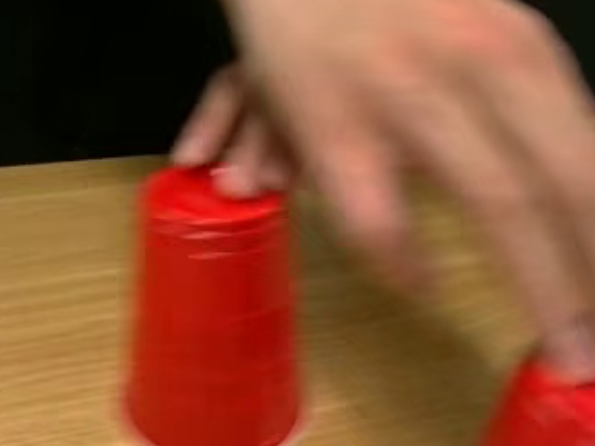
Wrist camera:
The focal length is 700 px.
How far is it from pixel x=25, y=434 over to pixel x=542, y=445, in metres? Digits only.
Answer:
0.224
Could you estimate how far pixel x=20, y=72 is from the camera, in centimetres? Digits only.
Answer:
62.8
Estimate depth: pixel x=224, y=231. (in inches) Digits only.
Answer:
10.5
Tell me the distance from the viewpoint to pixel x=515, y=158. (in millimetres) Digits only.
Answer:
214
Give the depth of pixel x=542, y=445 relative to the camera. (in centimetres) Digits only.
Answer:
20.5
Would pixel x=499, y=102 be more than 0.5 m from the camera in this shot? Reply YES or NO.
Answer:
NO
